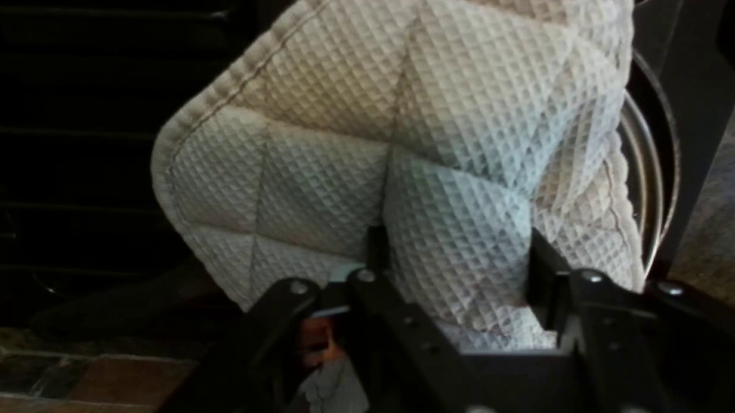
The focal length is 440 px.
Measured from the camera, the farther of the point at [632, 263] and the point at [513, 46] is the point at [632, 263].
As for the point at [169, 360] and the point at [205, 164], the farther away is the point at [169, 360].
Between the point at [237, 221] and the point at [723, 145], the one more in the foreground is the point at [237, 221].
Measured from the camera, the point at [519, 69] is 0.14 m away.
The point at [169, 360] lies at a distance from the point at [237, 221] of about 0.30 m.
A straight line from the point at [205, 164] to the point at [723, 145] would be 0.31 m long.
